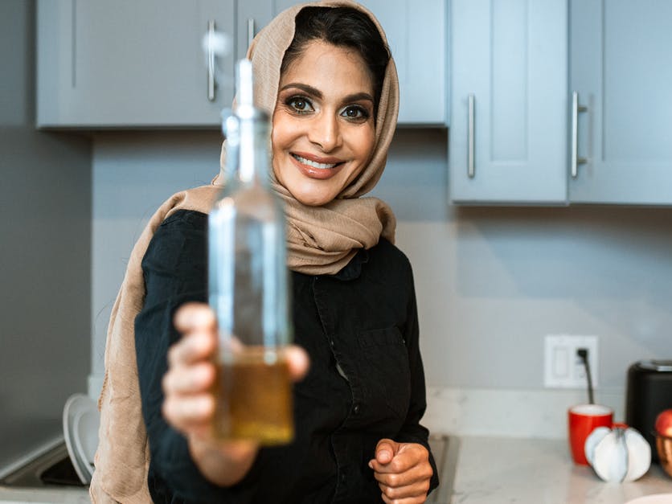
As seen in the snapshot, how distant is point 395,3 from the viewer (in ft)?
5.56

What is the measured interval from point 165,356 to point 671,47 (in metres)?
1.25

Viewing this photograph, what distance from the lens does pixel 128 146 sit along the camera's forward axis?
2096mm

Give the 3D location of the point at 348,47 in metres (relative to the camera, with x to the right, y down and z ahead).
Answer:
(0.02, -0.28, 1.15)

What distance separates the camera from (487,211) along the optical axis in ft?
6.59

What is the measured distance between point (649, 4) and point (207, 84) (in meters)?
0.86

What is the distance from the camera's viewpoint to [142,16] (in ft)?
5.68

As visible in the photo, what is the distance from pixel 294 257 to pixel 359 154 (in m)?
0.17

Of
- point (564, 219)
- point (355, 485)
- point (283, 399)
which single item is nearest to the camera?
point (283, 399)

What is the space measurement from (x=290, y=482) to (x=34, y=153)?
110 centimetres

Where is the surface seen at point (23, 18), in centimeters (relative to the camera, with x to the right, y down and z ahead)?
(-64, -48, 172)

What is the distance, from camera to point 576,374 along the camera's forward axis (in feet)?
6.54

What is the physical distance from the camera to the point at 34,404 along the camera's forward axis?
70.8 inches

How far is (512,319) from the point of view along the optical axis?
6.61 ft

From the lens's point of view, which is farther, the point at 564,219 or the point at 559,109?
the point at 564,219

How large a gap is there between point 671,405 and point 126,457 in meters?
1.16

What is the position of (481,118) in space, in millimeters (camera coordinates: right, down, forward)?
(276, -255, 1642)

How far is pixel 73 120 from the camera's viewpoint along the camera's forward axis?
1.76 m

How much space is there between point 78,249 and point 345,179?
1.09m

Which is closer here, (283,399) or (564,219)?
(283,399)

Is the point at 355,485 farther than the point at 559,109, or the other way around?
the point at 559,109

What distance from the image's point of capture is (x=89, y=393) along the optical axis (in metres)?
2.09

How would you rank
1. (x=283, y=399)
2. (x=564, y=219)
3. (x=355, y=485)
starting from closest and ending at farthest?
(x=283, y=399) < (x=355, y=485) < (x=564, y=219)
